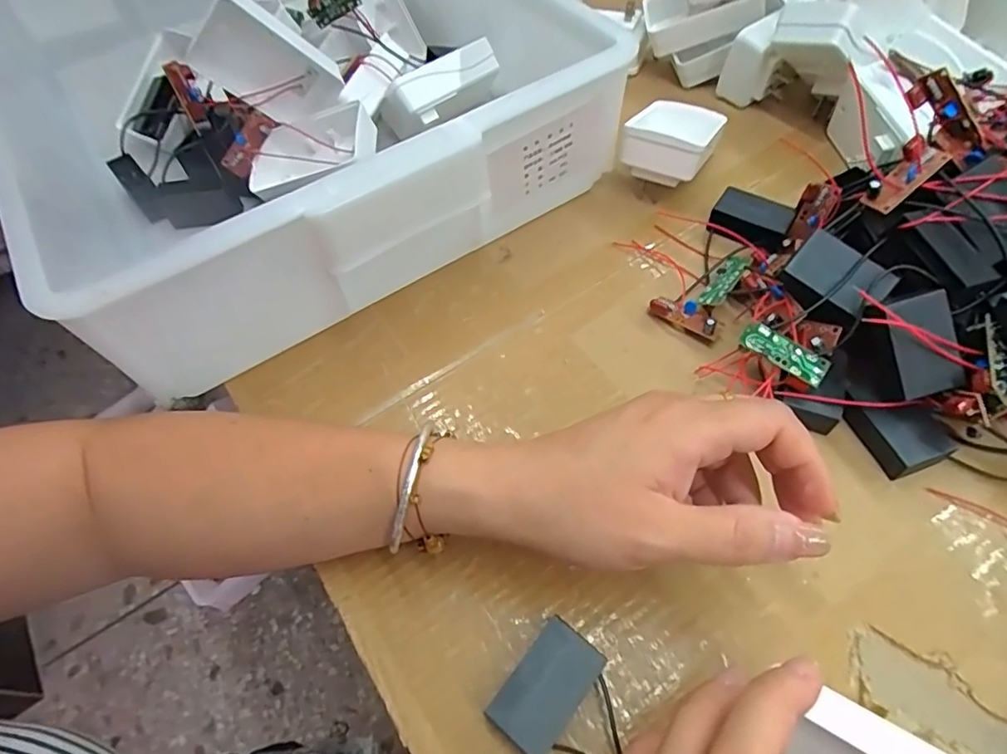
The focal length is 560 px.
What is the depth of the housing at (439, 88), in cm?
40.7
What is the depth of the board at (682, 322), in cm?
33.3
